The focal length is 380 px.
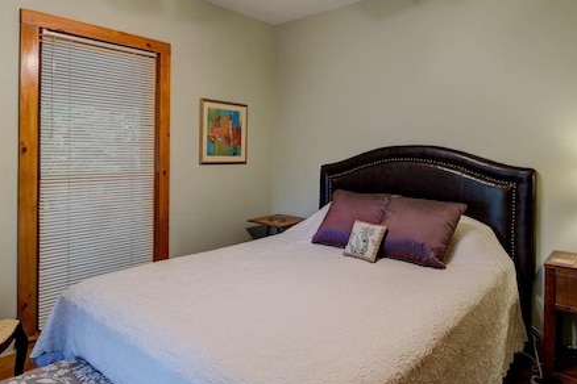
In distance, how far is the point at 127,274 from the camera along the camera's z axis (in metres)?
1.98

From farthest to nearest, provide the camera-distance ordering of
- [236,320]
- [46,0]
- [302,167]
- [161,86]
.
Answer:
[302,167] → [161,86] → [46,0] → [236,320]

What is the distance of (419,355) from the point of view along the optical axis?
1300mm

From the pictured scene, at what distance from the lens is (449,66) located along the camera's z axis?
2.75 m

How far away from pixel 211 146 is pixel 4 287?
5.77ft

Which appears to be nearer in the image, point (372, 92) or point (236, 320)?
point (236, 320)

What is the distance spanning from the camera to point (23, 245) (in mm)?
2321

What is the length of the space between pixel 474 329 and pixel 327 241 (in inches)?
44.5

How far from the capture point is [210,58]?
10.8ft

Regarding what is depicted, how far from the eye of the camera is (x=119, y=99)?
2717 mm

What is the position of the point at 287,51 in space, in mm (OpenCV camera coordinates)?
(-12, -1435, 3744)

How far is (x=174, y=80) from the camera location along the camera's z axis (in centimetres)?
302

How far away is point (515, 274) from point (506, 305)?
1.43ft

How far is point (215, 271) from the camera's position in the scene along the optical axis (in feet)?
6.81

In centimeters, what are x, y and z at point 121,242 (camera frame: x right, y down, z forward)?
(-125, 37, 284)

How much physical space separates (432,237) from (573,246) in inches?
35.9

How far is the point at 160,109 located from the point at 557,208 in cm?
286

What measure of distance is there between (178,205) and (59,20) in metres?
1.56

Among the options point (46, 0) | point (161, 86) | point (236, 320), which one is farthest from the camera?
point (161, 86)

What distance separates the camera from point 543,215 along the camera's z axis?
2451 millimetres

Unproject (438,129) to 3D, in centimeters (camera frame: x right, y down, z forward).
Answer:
(113, -48, 284)

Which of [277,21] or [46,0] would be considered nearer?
[46,0]

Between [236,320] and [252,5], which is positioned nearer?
[236,320]
